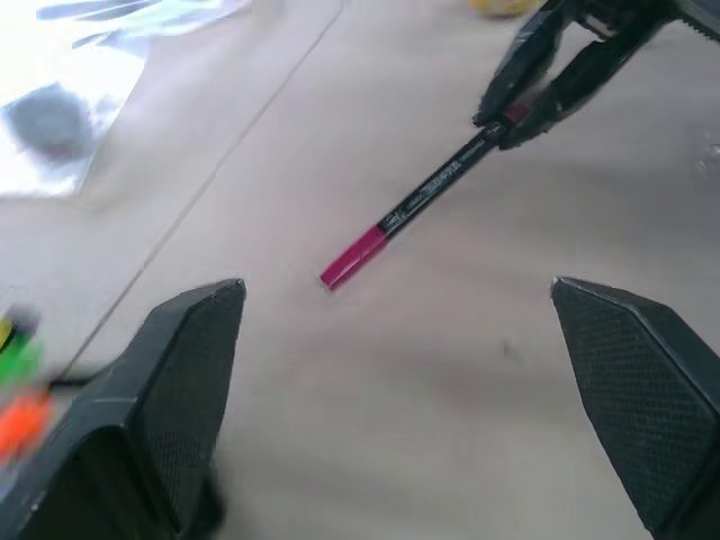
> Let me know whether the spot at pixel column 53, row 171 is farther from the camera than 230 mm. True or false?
True.
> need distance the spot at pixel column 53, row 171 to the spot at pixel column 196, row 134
Approx. 100 mm.
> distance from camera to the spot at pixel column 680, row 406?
Approx. 61 mm.
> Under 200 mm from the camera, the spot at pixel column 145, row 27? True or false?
False.
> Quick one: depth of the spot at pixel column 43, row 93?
Approx. 317 mm.
